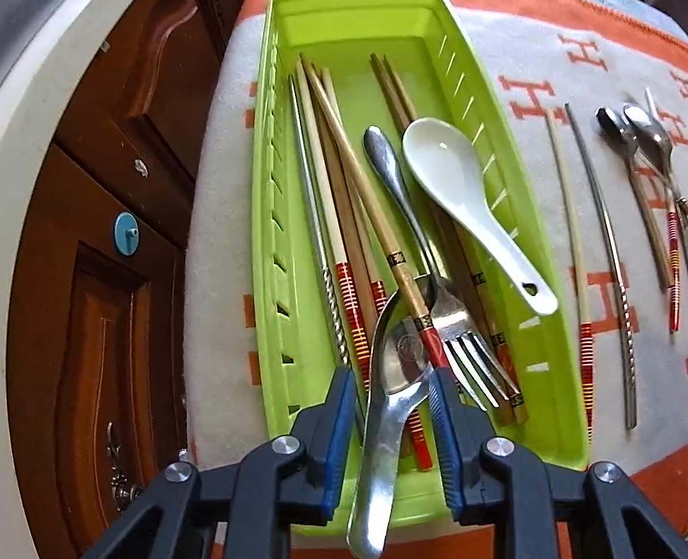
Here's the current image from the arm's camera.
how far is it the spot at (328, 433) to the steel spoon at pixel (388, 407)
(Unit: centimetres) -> 5.1 centimeters
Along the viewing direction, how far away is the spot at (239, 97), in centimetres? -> 21.1 centimeters
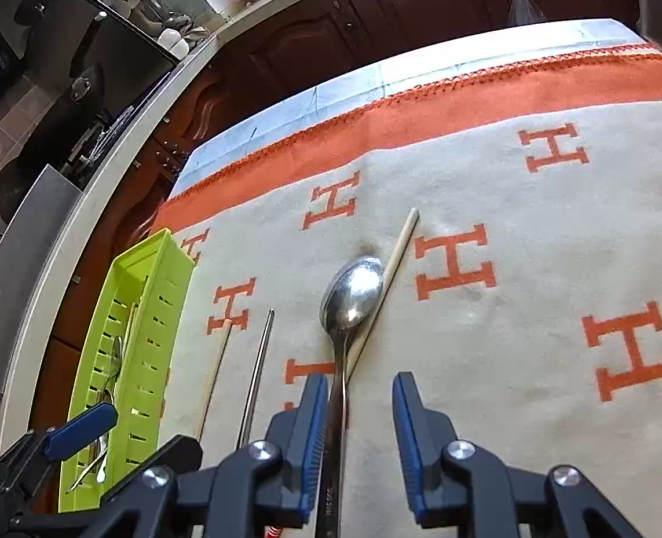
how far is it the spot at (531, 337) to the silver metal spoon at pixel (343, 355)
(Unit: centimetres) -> 10.1 centimeters
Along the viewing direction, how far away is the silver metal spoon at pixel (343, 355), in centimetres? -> 19.1 centimeters
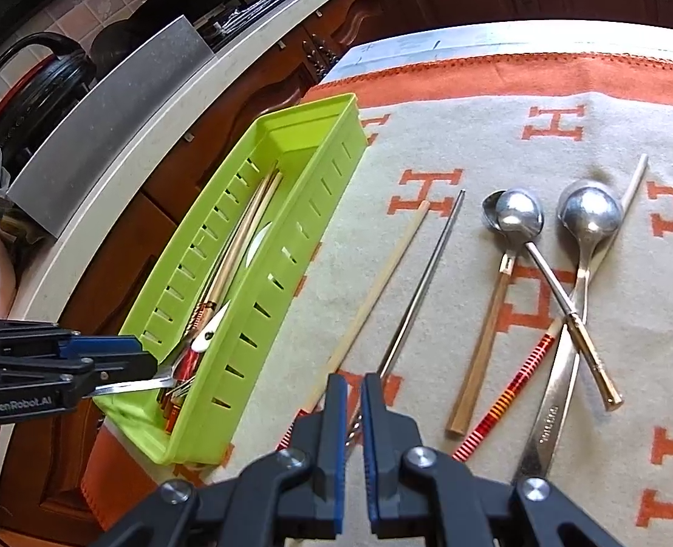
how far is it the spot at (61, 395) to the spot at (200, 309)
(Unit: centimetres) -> 14.9 centimeters
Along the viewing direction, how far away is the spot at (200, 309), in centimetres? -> 27.6 centimeters
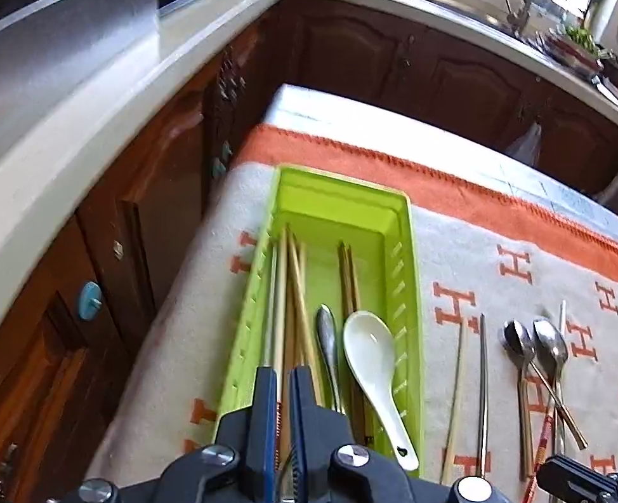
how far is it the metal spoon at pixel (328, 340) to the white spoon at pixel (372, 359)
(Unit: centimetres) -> 3.4 centimeters
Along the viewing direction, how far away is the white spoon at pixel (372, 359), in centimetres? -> 25.6 centimeters
